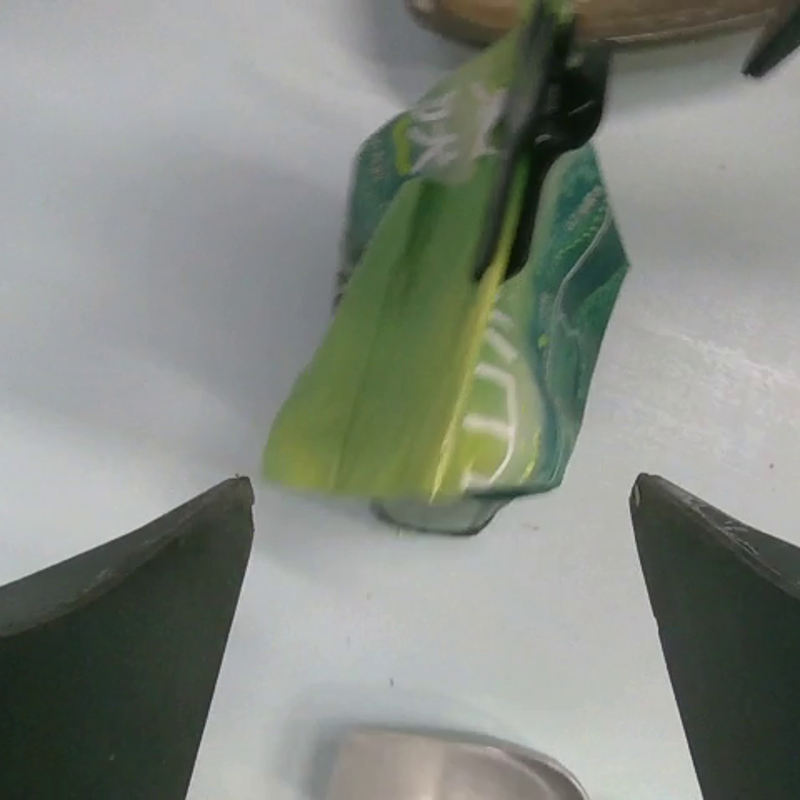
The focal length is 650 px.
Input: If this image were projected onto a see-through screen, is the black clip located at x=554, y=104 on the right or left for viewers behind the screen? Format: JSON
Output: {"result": "left"}
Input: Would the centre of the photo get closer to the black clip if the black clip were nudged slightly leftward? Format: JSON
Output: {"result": "yes"}
